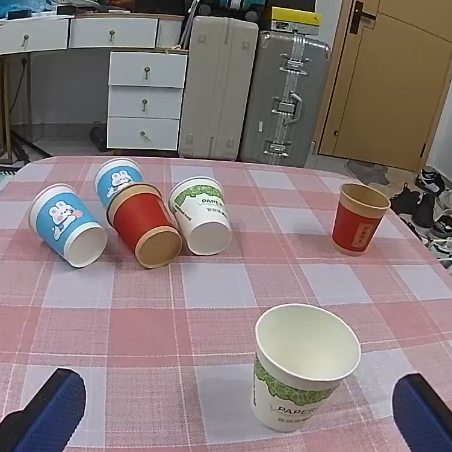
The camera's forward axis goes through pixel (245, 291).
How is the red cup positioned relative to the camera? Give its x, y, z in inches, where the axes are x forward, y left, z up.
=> (18.9, -6.5, 2.8)
